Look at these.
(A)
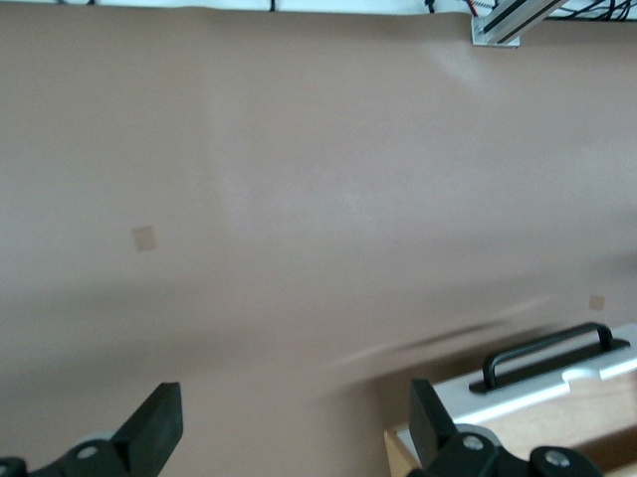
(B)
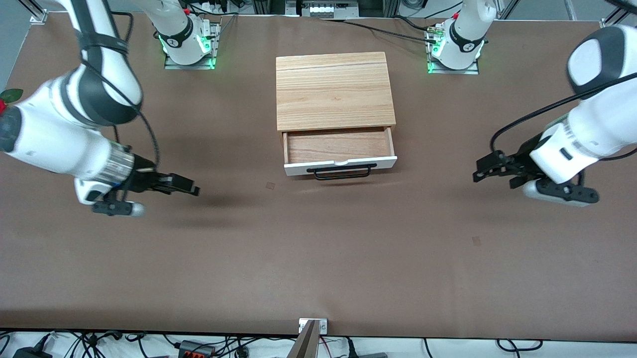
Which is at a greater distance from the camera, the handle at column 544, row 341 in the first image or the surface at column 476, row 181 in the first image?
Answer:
the surface at column 476, row 181 in the first image
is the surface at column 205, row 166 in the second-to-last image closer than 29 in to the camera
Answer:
yes
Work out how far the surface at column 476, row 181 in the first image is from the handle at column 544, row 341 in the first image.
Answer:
9.8 in
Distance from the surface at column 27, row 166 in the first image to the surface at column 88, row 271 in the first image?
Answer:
5.5 in
